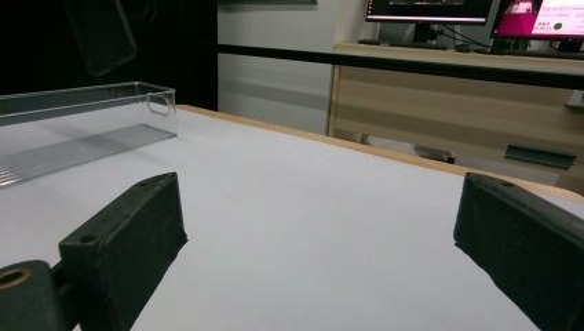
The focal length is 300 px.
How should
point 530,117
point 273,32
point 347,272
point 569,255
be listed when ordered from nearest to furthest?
point 569,255 → point 347,272 → point 530,117 → point 273,32

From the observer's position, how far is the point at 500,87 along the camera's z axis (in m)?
1.195

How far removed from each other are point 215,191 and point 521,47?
1923mm

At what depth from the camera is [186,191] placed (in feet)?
1.060

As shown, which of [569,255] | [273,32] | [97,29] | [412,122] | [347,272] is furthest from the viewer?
[273,32]

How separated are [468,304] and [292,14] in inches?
60.86

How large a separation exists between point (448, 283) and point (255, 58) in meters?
1.663

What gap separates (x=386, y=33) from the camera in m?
2.029

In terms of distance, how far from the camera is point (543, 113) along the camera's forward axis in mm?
1152

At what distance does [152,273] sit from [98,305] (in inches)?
0.62

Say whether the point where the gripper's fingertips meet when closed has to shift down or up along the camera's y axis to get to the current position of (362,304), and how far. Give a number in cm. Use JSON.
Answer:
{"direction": "down", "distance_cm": 8.6}

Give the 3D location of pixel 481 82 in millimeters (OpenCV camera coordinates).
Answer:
(782, -342, 1224)

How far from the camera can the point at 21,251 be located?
22.4 centimetres

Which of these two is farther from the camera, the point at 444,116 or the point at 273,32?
the point at 273,32

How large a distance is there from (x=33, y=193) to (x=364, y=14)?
1.793 meters

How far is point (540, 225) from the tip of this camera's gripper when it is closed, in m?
0.066

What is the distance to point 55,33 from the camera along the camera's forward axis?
3.770 ft

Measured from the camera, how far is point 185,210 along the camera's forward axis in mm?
288

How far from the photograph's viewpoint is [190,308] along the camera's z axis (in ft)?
0.615

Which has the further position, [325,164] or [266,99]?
[266,99]

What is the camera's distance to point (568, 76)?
0.840m

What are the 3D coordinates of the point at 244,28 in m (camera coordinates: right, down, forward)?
(-0.260, -0.759, 1.657)

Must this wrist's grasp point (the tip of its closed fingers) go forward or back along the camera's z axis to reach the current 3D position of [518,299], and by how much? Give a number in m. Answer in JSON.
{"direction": "back", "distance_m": 0.034}

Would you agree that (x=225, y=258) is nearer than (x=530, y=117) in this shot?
Yes

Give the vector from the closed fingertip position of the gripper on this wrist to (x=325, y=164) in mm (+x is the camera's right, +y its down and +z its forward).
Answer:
(38, -7, 296)

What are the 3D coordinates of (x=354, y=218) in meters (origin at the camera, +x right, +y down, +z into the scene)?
(0.062, 0.052, 0.292)

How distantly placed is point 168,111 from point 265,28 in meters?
1.311
